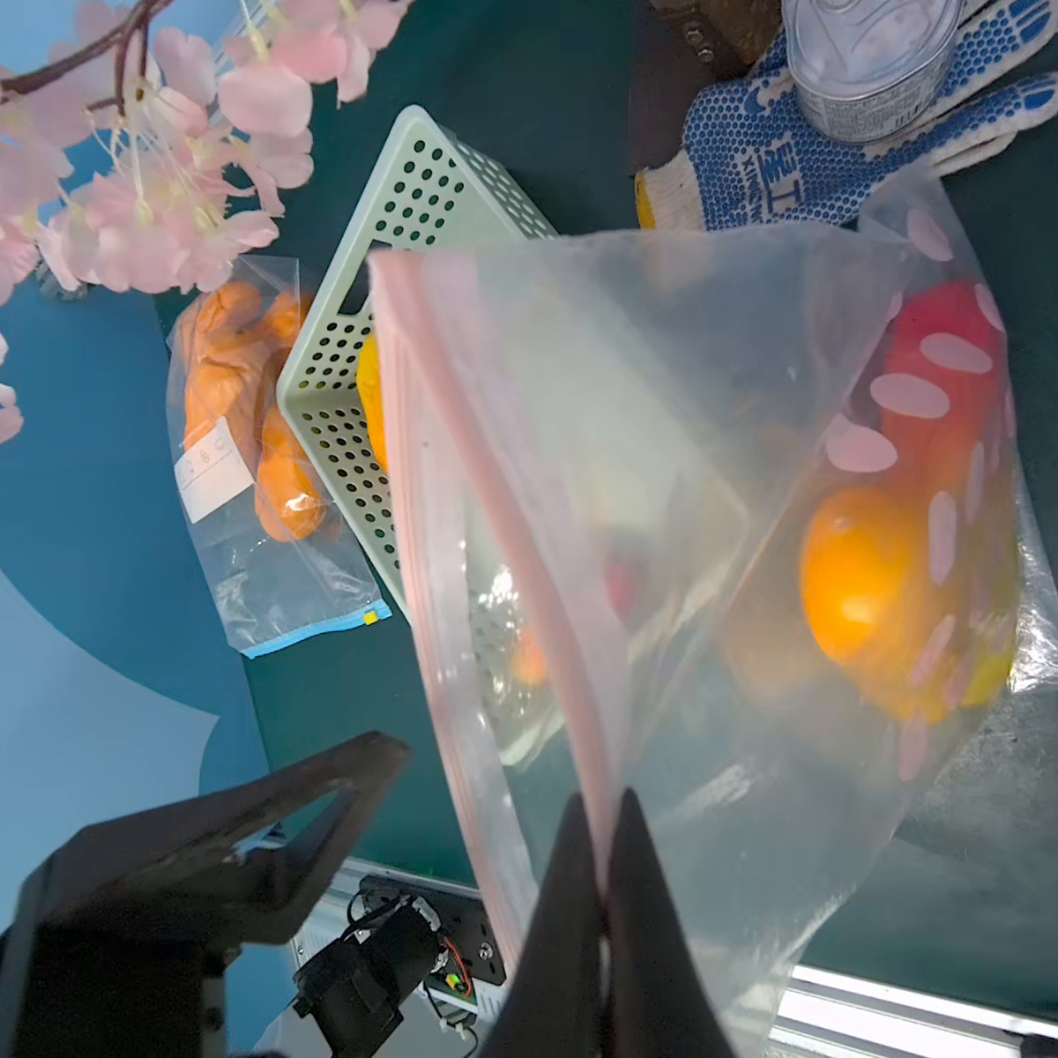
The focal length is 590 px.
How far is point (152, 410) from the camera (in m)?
0.75
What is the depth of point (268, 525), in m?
0.53
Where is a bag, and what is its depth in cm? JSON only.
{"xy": [291, 582], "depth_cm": 54.3}
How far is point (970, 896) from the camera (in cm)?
34.3
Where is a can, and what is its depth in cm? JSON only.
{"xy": [867, 49], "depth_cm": 25.5}
